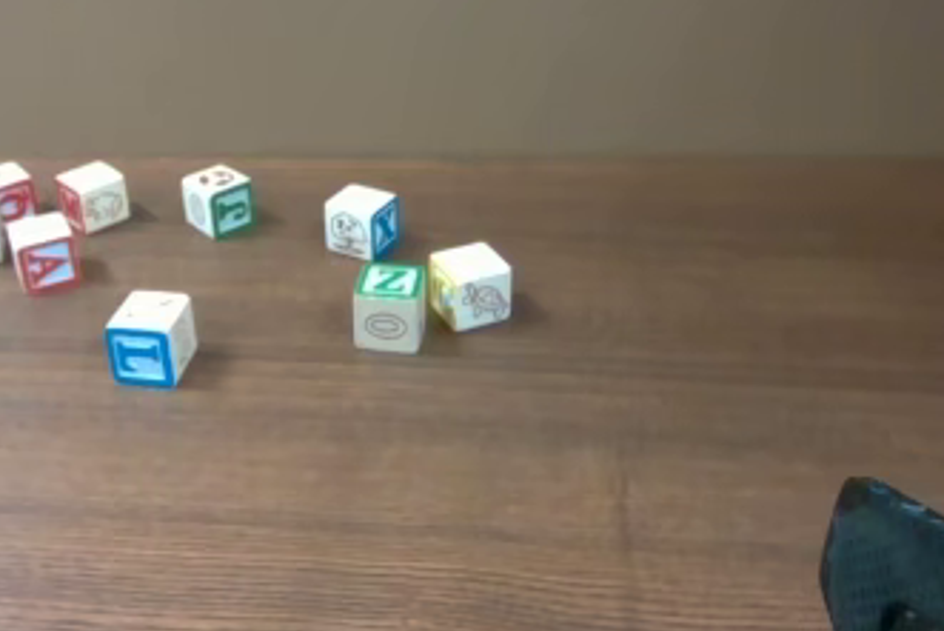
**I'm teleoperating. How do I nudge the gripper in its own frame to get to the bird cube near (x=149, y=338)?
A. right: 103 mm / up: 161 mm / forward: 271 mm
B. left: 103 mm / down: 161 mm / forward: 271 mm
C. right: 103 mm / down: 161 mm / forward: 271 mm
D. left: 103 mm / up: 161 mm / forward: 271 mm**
B

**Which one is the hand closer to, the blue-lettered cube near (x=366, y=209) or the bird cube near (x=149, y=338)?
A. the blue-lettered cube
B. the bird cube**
B

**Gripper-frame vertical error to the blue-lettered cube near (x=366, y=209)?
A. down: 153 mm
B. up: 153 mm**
A

